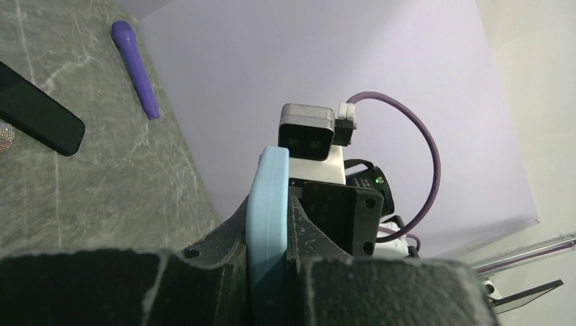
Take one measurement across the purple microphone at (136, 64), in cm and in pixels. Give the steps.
Real size ≈ 23.3 cm
Edge pixels: (117, 21), (159, 116)
Size in pixels = √((159 - 117)² + (116 - 21)²) = 104 px
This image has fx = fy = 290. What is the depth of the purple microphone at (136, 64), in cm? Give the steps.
Depth = focal length · real size / size in pixels = 290 · 23.3 / 104 = 65.0 cm
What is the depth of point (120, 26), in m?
0.67
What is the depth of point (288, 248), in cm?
8.0
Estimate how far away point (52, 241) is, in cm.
37.1
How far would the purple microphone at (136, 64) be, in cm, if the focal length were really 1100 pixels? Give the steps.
Depth = focal length · real size / size in pixels = 1100 · 23.3 / 104 = 246.4 cm
